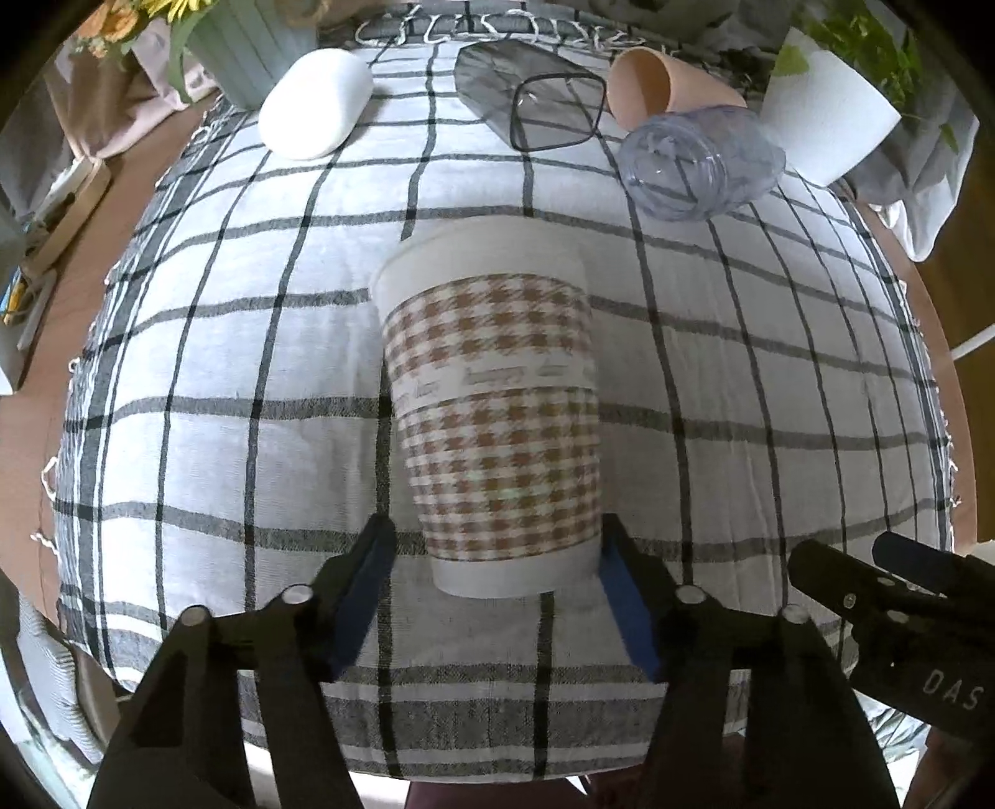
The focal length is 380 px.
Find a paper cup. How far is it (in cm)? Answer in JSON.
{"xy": [490, 405], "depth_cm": 8.8}
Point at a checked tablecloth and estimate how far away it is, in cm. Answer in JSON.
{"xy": [217, 373], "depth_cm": 14.5}
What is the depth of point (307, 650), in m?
0.060
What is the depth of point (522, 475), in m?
0.088
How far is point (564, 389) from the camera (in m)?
0.092
